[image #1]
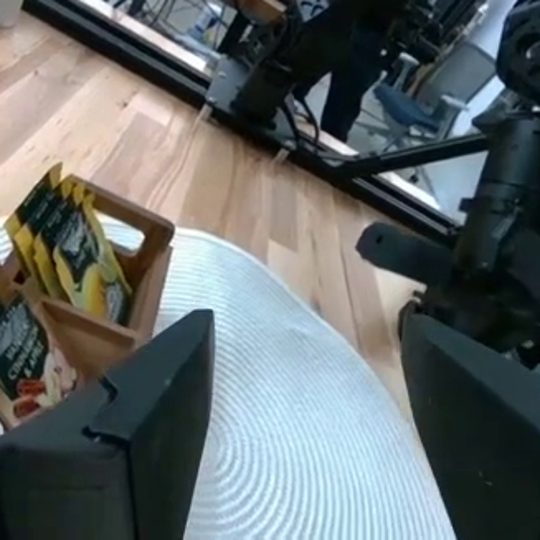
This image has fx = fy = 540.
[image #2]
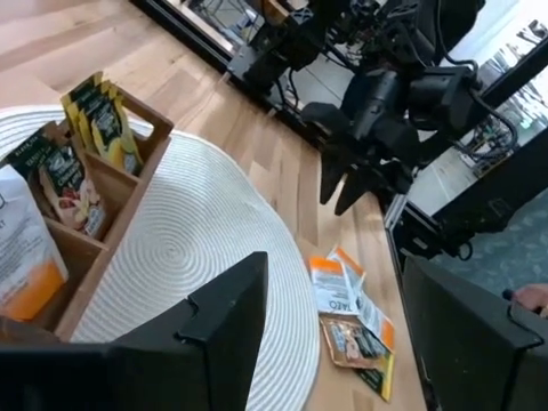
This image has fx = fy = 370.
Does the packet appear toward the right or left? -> left
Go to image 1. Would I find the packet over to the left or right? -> left
